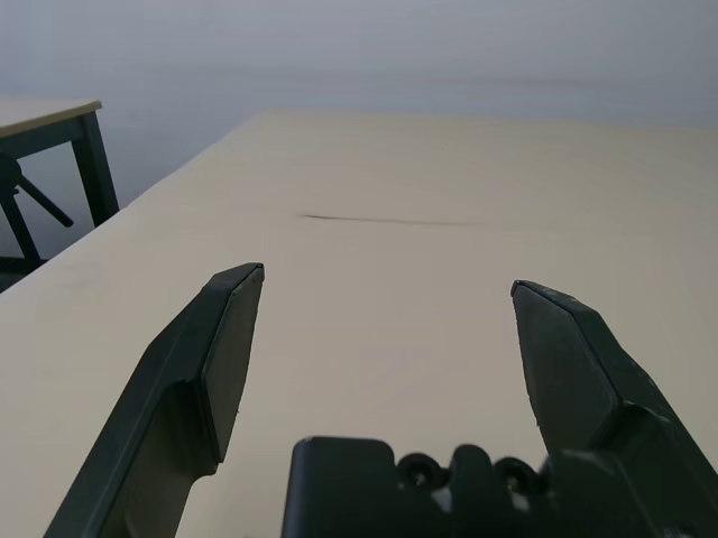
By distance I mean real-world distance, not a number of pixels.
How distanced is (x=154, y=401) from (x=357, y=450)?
3.5 cm

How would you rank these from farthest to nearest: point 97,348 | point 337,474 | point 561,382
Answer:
1. point 97,348
2. point 561,382
3. point 337,474

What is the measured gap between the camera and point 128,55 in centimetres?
100.7

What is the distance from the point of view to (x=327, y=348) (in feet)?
0.831

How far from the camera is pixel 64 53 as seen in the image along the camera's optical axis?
40.89 inches

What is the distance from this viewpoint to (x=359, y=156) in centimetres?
60.3

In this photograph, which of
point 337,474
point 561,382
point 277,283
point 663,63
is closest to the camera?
point 337,474

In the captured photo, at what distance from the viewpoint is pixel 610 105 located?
2.622 feet

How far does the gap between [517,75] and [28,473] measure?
88.1 cm

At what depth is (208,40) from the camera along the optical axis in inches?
37.12

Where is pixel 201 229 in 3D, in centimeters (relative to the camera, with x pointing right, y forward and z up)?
(-14.3, 40.7, 3.7)

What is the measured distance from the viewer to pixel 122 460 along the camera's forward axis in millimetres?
64

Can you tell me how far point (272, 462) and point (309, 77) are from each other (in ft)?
2.881

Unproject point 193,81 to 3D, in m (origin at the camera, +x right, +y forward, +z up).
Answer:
(-0.369, 0.998, 0.427)

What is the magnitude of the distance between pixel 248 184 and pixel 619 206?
0.391 m

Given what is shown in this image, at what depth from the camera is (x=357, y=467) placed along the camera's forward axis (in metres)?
0.062

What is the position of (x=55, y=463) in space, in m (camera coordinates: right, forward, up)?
(-0.129, 0.189, -0.083)

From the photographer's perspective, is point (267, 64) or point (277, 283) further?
point (267, 64)

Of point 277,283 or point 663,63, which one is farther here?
point 663,63

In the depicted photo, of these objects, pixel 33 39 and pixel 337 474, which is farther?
pixel 33 39

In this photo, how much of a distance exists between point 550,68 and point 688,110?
0.254 meters

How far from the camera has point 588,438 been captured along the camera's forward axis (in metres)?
0.082

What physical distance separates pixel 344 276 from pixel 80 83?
1097 millimetres
